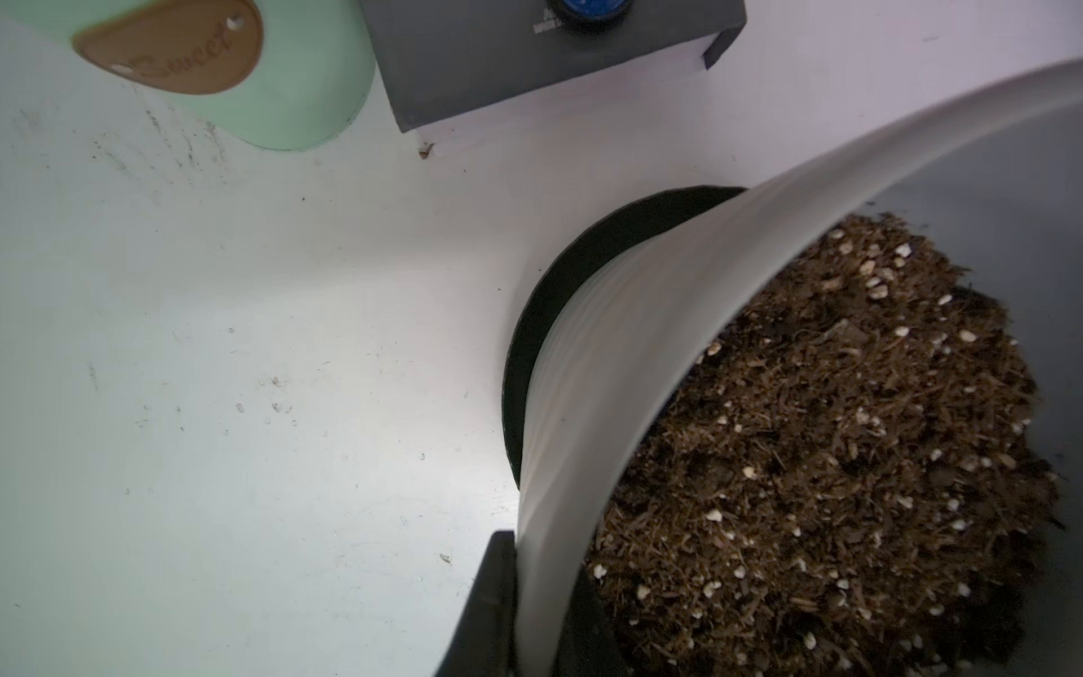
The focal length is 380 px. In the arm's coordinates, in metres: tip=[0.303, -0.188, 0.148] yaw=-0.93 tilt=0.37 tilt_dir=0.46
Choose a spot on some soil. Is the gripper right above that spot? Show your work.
Soil: at (820, 439)
Spot straight below the gripper: (521, 400)
Error right in the image ≈ 0.111 m
Error up in the image ≈ 0.007 m, after correcting for the viewing angle (in raw pixels, the point is below the landing spot)
Image right, in the arm's axes = (cos(yaw), sin(yaw)) = (cos(-0.93), sin(-0.93)) = (0.598, -0.802)
Image up, in the arm's axes = (-sin(yaw), cos(yaw)) = (0.802, 0.598)
Move = error right × image right + error up × image up = 0.111 × (0.598, -0.802) + 0.007 × (0.802, 0.598) = (0.072, -0.085) m
New position = tip + move = (0.303, -0.188) + (0.072, -0.085) = (0.375, -0.273) m
Distance to move = √(0.072² + (-0.085)²) = 0.111 m
Lined up (within 0.02 m)? 0.111 ≥ 0.02, so no
